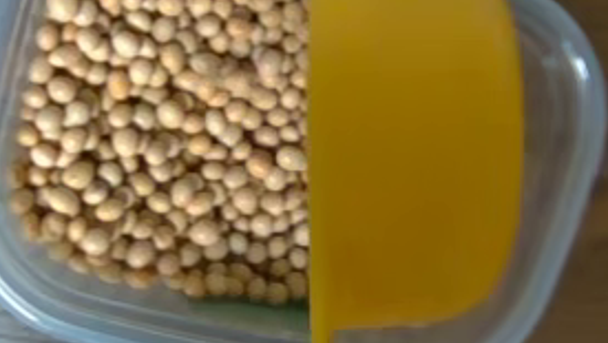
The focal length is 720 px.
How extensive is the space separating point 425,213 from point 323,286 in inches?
0.67

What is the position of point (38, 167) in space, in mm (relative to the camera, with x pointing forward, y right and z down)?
(173, -64, -1)

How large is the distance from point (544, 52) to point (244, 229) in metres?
0.095

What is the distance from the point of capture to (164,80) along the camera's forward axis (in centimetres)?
18.4

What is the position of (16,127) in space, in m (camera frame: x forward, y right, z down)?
(0.167, -0.067, -0.010)

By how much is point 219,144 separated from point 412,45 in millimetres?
103

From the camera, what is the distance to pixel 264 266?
204 millimetres

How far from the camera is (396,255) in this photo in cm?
9.7

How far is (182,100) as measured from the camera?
0.187m

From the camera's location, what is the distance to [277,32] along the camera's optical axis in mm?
192

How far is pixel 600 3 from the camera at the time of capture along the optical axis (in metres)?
0.270

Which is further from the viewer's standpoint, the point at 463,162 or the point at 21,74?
the point at 21,74

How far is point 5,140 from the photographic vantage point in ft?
0.540

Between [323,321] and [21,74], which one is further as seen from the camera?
[21,74]

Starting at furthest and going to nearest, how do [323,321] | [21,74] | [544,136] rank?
[544,136]
[21,74]
[323,321]

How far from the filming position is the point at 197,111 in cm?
19.1

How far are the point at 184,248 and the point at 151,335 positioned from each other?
0.025 meters

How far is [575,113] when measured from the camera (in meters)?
0.197

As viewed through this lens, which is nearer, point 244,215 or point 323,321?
point 323,321

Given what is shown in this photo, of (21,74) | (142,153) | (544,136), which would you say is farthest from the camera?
(544,136)

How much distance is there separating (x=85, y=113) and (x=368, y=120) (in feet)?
0.333

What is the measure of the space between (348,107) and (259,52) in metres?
0.103

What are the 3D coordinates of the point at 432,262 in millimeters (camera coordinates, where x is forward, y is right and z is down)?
(99, 18, 13)
